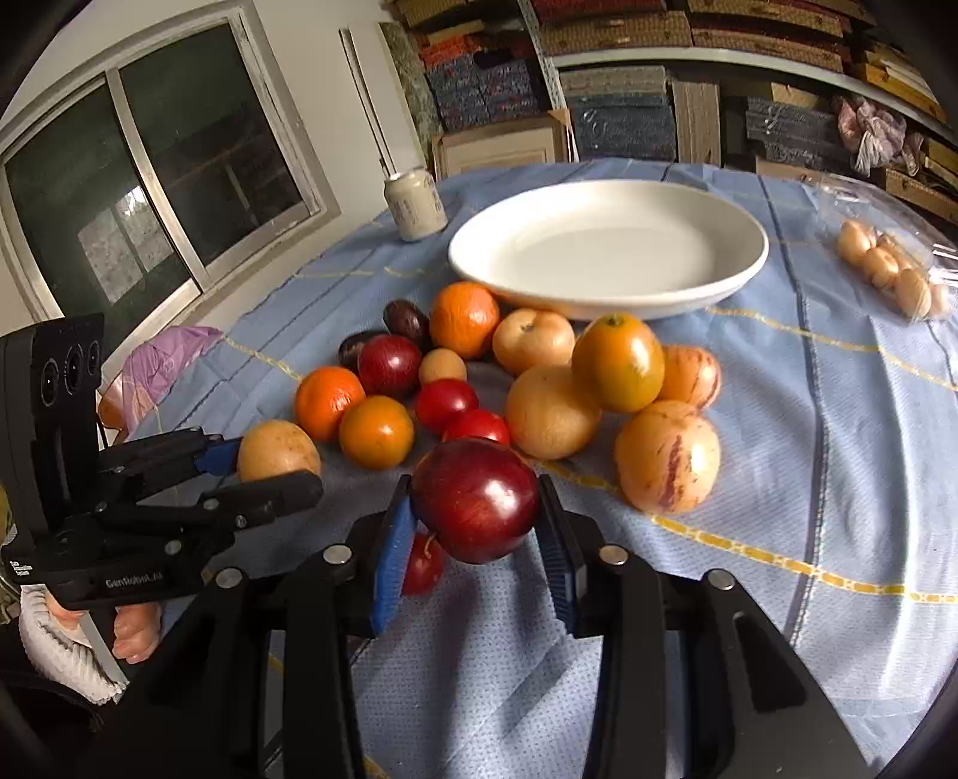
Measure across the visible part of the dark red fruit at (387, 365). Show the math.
True span ≈ 3.7 cm
Edges: (357, 362), (418, 368)
Span in the image = √((418 - 357)² + (368 - 362)²) = 61 px
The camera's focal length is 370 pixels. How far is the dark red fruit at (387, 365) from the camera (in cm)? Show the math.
Distance = focal length × true span / span in the image = 370 × 3.7 / 61 = 22.4 cm
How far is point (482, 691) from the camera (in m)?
0.10
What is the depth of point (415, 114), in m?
1.31
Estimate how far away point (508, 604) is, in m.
0.12
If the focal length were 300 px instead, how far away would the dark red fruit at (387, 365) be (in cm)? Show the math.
Distance = focal length × true span / span in the image = 300 × 3.7 / 61 = 18.2 cm
